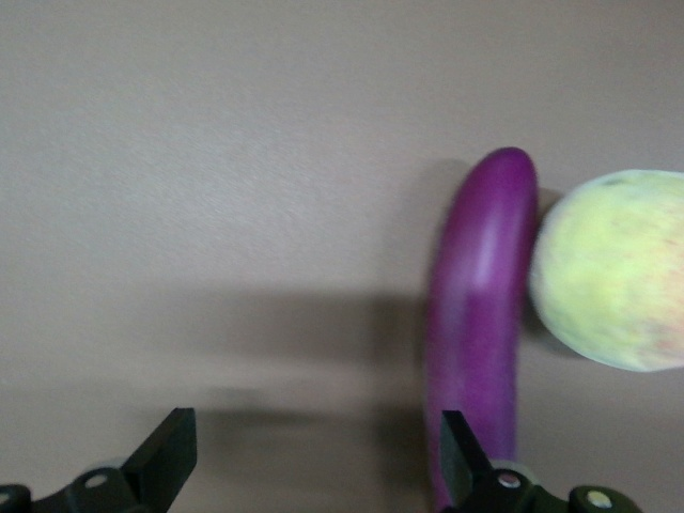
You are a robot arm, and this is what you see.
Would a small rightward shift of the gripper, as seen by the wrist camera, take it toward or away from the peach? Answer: toward
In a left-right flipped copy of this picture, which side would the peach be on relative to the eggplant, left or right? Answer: left
